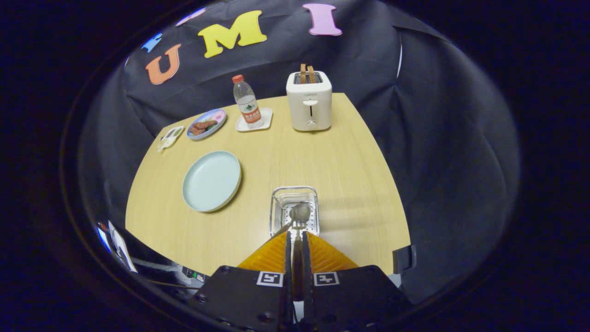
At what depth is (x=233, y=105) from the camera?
0.649m

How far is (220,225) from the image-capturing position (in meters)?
0.300

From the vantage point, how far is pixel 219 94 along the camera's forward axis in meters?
0.653

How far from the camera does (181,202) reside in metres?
0.341

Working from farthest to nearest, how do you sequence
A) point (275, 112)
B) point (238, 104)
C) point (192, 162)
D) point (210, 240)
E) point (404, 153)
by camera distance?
point (404, 153)
point (275, 112)
point (192, 162)
point (238, 104)
point (210, 240)

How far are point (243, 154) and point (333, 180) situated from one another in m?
0.279

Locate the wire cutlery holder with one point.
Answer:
[312,226]

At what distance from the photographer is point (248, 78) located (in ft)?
1.982

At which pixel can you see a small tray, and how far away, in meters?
(265, 121), 0.515 meters

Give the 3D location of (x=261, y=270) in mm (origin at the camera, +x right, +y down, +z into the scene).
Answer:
(-24, 74, 70)

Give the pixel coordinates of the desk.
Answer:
(341, 166)

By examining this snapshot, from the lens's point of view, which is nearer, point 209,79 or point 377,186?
point 377,186

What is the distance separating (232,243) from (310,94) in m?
0.451

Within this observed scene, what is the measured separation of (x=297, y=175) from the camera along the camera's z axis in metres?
0.371

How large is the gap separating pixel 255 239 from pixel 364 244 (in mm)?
232

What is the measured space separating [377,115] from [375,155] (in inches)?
24.06

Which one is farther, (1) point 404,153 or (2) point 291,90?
(1) point 404,153

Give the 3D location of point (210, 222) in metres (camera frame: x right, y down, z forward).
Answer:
(-0.226, 0.156, 0.304)

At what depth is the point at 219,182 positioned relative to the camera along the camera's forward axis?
0.372 metres

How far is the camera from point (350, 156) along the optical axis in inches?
15.35

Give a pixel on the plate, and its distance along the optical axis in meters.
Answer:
(212,180), 0.378 meters
